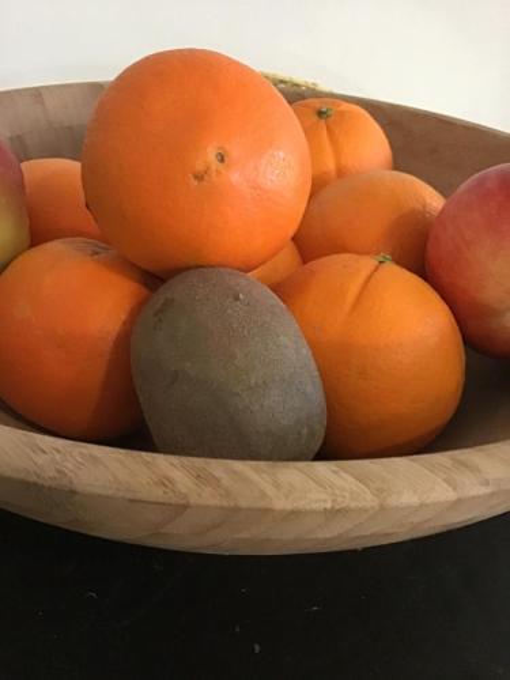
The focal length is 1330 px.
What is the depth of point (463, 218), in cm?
51.6
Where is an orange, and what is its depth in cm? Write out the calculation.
Location: (195, 163)
Opposite edges: (99, 101), (295, 229)
Apparent size = √((295 - 99)² + (229 - 101)²) = 234 px
Actual size ≈ 8.3 cm
Depth = focal length × actual size / apparent size = 1330 × 8.3 / 234 = 47.2 cm
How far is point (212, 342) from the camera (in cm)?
44.9
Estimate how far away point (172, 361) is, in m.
0.452
